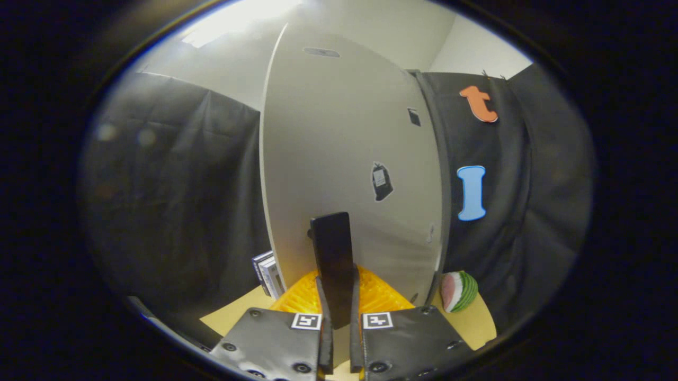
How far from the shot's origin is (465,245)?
0.711 meters

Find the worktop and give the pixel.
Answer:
[239,313]

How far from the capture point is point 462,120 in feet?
2.100

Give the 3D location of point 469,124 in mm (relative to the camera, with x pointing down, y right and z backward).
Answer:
(-424, 633, -627)

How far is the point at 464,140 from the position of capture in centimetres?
65.9

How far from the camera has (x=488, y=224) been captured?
653mm

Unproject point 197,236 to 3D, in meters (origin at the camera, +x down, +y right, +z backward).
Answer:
(0.226, -0.739, -0.624)

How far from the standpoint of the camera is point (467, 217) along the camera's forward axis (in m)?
0.700

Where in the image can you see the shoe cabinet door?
[344, 159]

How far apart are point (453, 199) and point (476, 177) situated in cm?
18.1

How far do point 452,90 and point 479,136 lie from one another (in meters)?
0.324

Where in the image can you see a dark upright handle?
(333, 259)

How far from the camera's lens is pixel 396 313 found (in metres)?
0.070

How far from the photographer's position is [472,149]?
649 mm

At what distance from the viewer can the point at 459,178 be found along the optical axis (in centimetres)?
69.9
